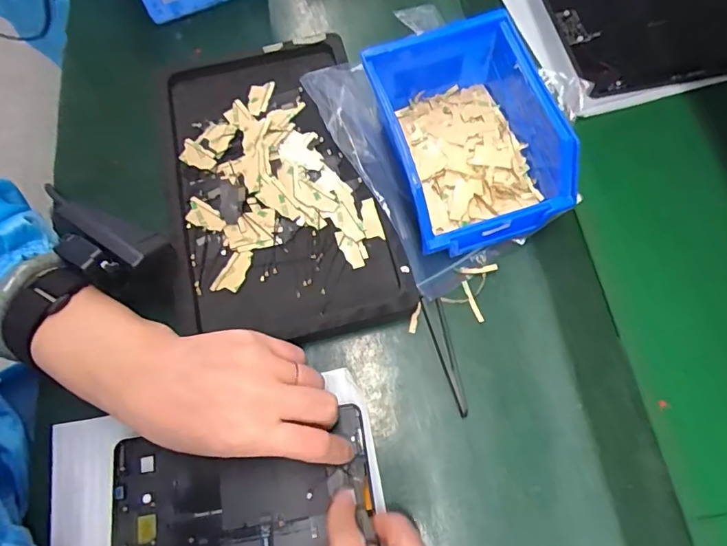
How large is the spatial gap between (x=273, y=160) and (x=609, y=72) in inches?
11.76

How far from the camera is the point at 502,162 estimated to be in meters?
0.351

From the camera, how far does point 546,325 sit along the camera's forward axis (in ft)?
1.091

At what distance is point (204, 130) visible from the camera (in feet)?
1.299

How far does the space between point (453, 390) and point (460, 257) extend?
0.093 meters

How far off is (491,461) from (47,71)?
1.319m

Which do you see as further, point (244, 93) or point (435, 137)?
point (244, 93)

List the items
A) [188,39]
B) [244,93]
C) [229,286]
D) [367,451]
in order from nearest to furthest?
[367,451] → [229,286] → [244,93] → [188,39]

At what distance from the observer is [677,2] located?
17.88 inches

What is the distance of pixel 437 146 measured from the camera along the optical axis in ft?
1.193

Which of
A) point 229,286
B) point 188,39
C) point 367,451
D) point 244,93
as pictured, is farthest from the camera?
point 188,39

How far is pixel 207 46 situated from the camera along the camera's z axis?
492 millimetres

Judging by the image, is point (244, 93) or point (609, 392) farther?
point (244, 93)

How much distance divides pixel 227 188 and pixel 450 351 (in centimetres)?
20.2

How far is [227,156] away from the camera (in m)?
0.388

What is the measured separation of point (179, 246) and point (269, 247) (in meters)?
0.061

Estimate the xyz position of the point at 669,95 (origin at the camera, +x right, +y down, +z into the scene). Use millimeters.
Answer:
(259, -150, 419)

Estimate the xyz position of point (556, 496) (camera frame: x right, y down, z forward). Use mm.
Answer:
(114, 132, 291)

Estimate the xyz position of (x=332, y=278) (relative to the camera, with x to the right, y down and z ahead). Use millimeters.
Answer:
(-21, 4, 341)

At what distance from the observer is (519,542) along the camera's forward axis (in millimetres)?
287

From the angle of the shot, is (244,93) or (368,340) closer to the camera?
(368,340)

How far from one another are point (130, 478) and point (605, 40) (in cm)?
51.4

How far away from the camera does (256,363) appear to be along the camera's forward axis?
0.888 ft
